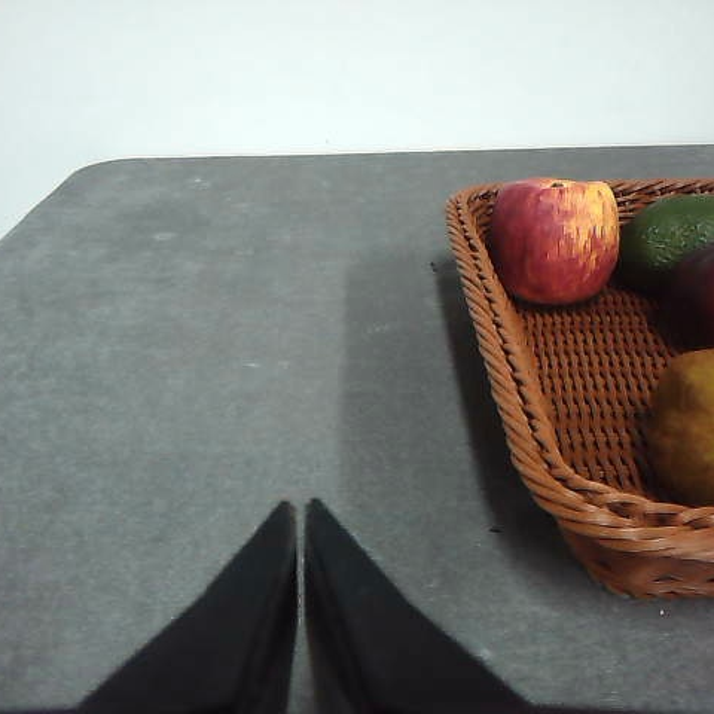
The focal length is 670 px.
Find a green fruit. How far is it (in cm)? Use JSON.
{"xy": [674, 226], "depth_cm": 37.2}
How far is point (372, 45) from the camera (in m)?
0.650
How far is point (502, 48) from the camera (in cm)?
64.9
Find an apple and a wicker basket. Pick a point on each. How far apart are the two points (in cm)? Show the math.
Apple: pixel (555, 226), depth ≈ 35.9 cm
Wicker basket: pixel (576, 371), depth ≈ 34.2 cm
Offset across the image ≈ 7.6 cm
Depth offset = 35.9 - 34.2 = 1.7 cm
Total distance = √(offset across the image² + depth offset²) = √(7.6² + 1.7²) = 7.8 cm
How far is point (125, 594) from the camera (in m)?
0.251
